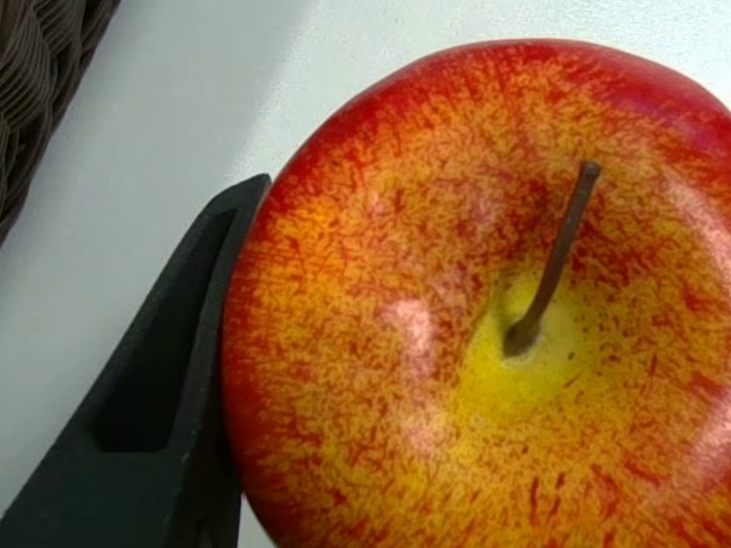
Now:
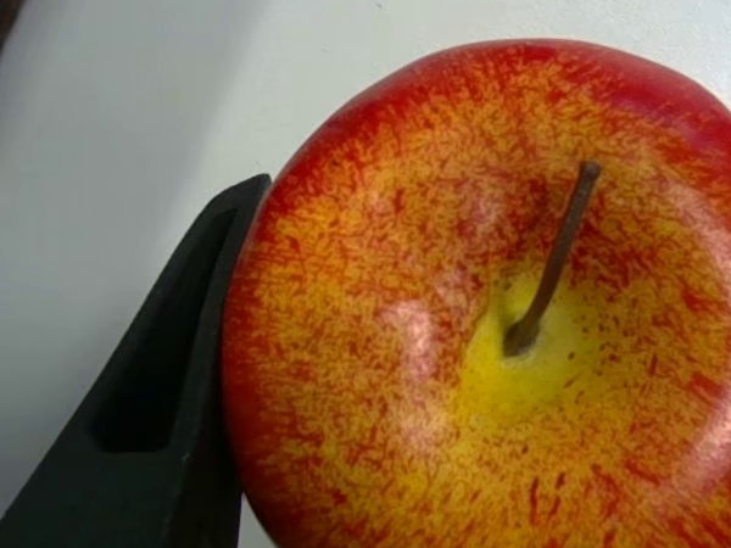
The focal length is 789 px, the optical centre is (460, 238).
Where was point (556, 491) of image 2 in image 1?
moved
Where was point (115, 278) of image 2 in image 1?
[181, 237]
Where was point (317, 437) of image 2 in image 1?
moved
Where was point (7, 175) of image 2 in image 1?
[96, 154]
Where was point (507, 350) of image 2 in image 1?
moved
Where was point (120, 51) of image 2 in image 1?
[188, 55]
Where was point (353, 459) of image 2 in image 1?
moved
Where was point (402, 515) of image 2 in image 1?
moved
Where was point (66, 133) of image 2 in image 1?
[144, 120]
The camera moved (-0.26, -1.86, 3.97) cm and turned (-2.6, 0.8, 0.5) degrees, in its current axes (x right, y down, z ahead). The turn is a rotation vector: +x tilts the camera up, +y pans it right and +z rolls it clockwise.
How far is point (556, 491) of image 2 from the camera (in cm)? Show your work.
Same point in image 1: it moved, so can't triangulate
Depth by eye ≈ 7.2 cm
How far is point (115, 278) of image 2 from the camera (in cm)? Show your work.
Same point in image 1: (181, 237)
Lens distortion: small
Without the rotation = (181, 237) rotated by (2.6, -0.8, -0.5) degrees = (168, 204)
Disparity in y = 204 - 278 = -74 px
Pixels from centre = 204 - 238 = -34 px
Depth = (focal length * move down - pixels from centre * move ahead) / disparity = (789 * (-1.86) - (-34) * 3.97) / (-74) = (-1467.54 - (-134.98)) / (-74) = -1332.56 / (-74) = 18.0 cm
